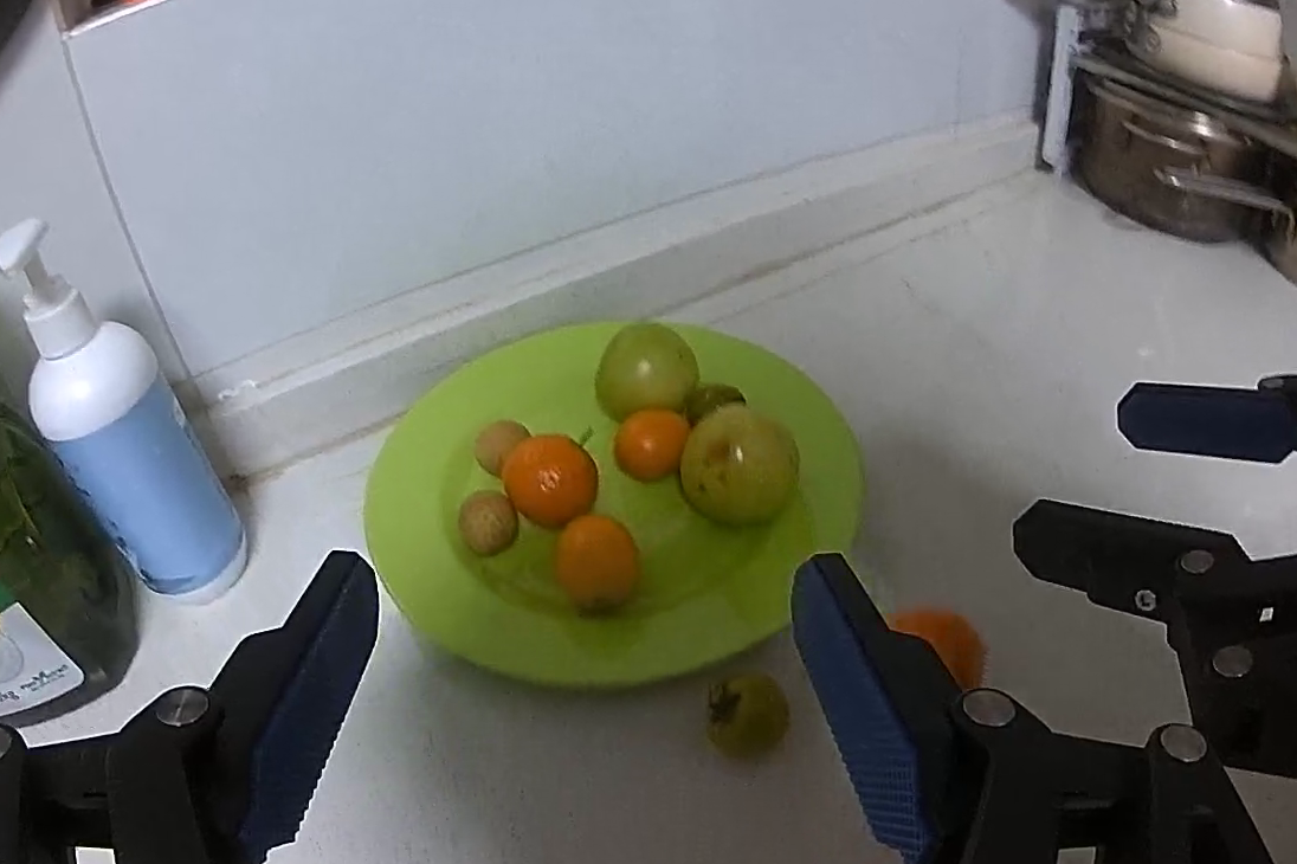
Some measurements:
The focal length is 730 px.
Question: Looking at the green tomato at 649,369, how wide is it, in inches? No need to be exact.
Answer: 2

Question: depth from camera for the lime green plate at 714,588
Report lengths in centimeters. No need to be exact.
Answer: 27

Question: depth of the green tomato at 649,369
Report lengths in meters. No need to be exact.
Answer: 0.33

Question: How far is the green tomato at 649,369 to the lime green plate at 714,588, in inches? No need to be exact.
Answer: 4

